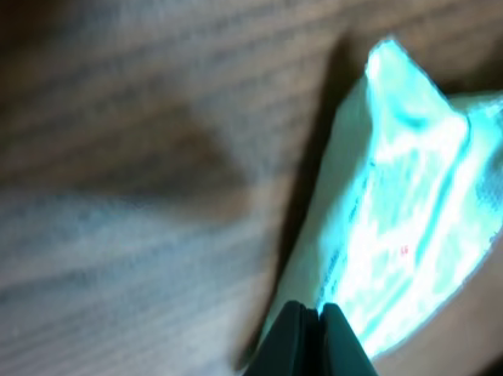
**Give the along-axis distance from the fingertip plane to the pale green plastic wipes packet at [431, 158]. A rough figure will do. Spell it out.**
two centimetres

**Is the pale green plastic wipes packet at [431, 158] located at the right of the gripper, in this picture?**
yes

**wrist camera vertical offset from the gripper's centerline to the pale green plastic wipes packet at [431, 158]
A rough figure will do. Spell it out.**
up: three centimetres

